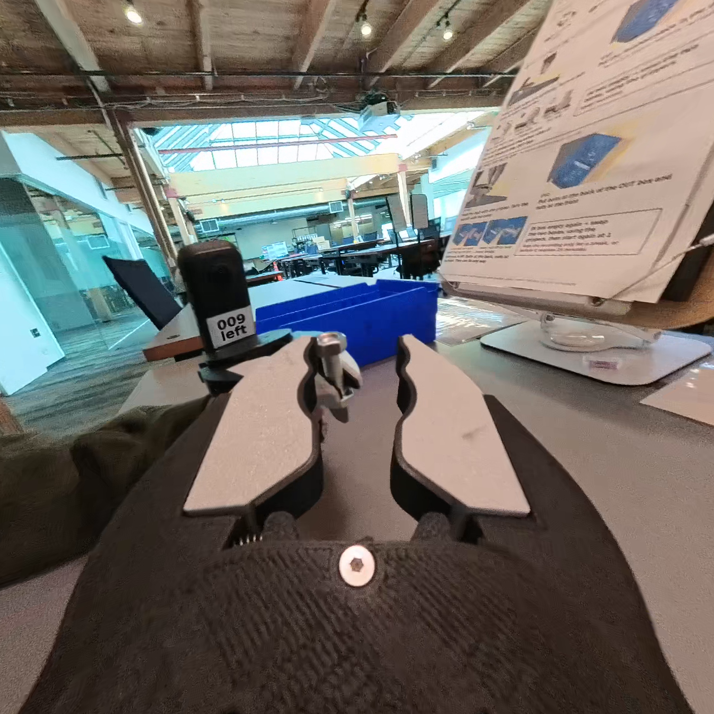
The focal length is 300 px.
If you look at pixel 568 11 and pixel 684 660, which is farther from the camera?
pixel 568 11

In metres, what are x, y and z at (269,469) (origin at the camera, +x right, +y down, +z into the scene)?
(-0.020, 0.026, 0.070)

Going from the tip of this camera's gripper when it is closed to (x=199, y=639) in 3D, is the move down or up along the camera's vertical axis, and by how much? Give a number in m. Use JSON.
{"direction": "down", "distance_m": 0.048}

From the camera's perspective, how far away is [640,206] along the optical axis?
0.854ft

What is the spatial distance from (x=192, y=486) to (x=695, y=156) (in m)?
0.394

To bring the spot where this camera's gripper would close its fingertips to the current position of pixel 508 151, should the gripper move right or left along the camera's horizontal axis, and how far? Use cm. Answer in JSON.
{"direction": "right", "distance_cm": 20.8}

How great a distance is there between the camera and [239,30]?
355.4 cm

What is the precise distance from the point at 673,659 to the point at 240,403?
212mm

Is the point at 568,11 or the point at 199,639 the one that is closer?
the point at 199,639

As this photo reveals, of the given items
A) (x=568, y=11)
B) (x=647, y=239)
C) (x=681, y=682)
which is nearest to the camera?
(x=681, y=682)

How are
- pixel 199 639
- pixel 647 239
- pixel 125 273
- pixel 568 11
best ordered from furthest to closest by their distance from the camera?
pixel 125 273 → pixel 568 11 → pixel 647 239 → pixel 199 639

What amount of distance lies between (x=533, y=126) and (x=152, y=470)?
52.8 centimetres

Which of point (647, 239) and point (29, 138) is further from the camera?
point (29, 138)

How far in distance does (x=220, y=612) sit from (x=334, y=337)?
119 mm

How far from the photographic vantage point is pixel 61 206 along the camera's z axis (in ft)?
15.215

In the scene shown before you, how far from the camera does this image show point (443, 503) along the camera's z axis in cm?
6.5

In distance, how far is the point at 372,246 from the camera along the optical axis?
4.433 meters

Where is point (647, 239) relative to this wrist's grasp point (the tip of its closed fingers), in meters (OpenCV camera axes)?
(0.243, -0.090, 0.106)

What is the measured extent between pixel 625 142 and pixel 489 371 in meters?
0.262

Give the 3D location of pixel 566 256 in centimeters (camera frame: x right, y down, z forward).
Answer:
(21.4, -10.3, 30.6)

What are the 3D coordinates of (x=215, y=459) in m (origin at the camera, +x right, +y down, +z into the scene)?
(-0.034, 0.025, 0.072)

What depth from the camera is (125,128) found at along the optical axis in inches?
156.54

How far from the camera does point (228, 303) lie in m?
0.246

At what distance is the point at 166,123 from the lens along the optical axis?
13.564 feet

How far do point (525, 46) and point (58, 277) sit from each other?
25.334 ft

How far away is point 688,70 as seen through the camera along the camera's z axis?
0.833 ft

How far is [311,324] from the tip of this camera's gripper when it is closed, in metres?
0.285
